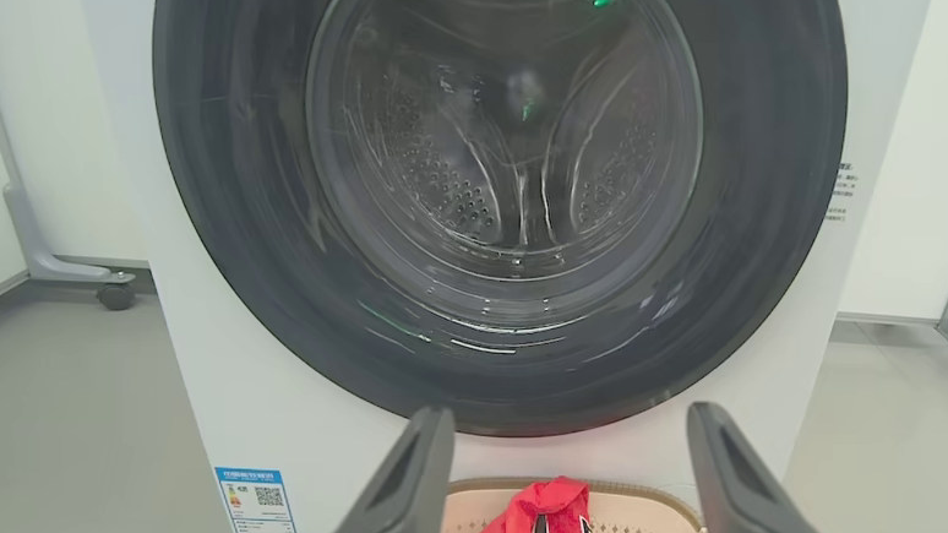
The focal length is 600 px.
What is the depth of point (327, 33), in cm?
40.1
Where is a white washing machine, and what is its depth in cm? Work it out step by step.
Position in the image: (501, 105)
Endpoints: (141, 216), (861, 216)
Span in the image = 861 - 141 = 720 px
Physical span ≈ 54.6 cm
Distance = focal length * physical span / span in the image = 600 * 54.6 / 720 = 45.5 cm
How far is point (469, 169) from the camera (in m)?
0.483
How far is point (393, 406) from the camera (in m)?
0.505
